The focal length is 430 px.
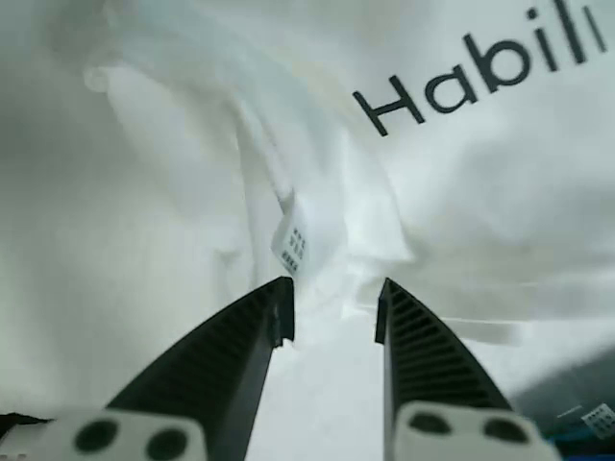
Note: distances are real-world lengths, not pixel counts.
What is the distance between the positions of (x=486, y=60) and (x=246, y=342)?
0.398 feet

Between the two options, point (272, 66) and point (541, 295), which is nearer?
point (272, 66)

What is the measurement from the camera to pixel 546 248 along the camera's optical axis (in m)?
0.177

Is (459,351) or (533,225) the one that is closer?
(459,351)

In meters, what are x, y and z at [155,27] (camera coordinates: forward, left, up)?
(0.144, 0.053, 0.067)

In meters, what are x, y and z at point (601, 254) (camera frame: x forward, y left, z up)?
(0.177, -0.116, -0.009)

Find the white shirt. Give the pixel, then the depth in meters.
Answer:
[461, 191], 0.168 meters

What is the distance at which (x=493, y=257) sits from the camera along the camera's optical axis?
0.589 ft

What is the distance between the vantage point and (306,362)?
0.207 meters

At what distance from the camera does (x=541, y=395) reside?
211mm

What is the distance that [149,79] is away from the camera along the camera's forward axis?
0.153 m

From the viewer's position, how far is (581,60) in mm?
148

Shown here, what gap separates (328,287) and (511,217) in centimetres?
8.0

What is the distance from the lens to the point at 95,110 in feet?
0.519

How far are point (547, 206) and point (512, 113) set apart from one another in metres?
0.041

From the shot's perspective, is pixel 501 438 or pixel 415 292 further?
pixel 415 292

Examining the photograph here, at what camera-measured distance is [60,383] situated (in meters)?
0.218

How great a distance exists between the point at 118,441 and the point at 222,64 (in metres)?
0.120
